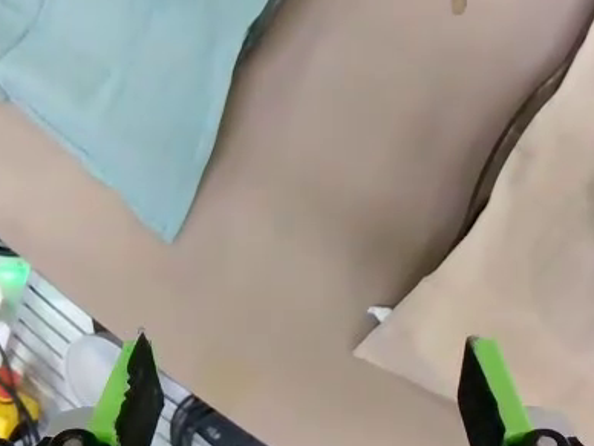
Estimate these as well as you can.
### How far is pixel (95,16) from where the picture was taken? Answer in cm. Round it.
About 38 cm from the camera.

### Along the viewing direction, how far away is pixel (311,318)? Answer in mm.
I'd estimate 394 mm.

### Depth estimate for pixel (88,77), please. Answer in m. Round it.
Somewhere near 0.39 m.

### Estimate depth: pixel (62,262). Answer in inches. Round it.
Depth: 18 in.

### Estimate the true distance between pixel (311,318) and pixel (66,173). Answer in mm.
Estimated: 230 mm.

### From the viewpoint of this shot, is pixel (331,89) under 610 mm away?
yes

